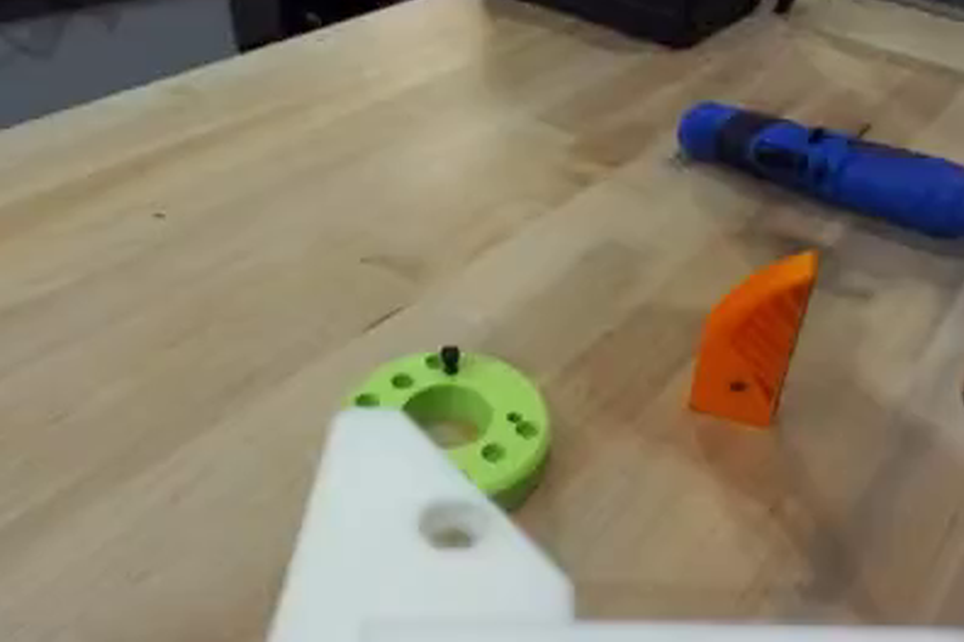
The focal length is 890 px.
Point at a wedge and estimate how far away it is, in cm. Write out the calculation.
Location: (753, 341)
Edges: (707, 317), (794, 343)
Size in the image = √((794 − 707)² + (343 − 317)²) = 91 px
Physical size ≈ 3.9 cm
Distance = focal length × physical size / size in the image = 890 × 3.9 / 91 = 38.1 cm
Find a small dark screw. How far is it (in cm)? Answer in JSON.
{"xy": [446, 361], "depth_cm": 39.1}
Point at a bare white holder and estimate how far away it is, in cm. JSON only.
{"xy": [415, 572], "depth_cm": 10.2}
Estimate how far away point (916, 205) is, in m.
0.545
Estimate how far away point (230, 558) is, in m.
0.334
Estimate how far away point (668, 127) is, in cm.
66.0
